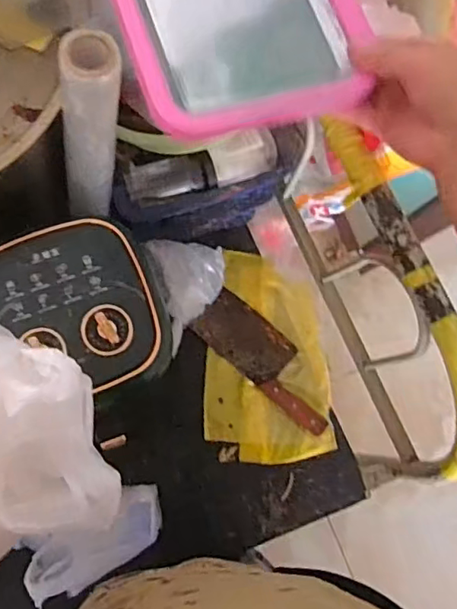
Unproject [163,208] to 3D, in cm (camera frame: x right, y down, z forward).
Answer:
(-10.5, -15.1, 84.0)

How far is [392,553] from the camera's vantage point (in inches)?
60.45

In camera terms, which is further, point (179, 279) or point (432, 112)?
point (179, 279)

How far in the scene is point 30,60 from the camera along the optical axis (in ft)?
1.915

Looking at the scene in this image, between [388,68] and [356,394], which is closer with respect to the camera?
[388,68]

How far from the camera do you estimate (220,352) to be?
0.987 metres

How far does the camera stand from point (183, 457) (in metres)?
0.936

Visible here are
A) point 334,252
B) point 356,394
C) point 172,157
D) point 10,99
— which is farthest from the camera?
point 334,252

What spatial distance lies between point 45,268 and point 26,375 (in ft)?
1.165

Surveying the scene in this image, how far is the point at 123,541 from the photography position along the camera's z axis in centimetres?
80.7

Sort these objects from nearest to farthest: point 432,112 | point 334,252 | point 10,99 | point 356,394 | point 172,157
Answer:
1. point 432,112
2. point 10,99
3. point 172,157
4. point 356,394
5. point 334,252

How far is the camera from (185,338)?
0.969 m

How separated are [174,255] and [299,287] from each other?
0.277 metres

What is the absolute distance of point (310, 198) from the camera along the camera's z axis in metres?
1.109

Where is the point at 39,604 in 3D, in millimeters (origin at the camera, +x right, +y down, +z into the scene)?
(-216, 336, 600)

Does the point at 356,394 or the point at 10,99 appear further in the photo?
the point at 356,394

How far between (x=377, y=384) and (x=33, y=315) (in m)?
0.603

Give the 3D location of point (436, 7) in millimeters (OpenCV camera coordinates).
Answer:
(300, -449, 877)

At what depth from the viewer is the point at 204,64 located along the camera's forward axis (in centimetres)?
40.1

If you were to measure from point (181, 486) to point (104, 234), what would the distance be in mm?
472

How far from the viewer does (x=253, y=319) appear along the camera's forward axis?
1.000 m

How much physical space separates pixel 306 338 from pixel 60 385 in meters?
0.768

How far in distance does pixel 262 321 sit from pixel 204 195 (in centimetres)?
26.9
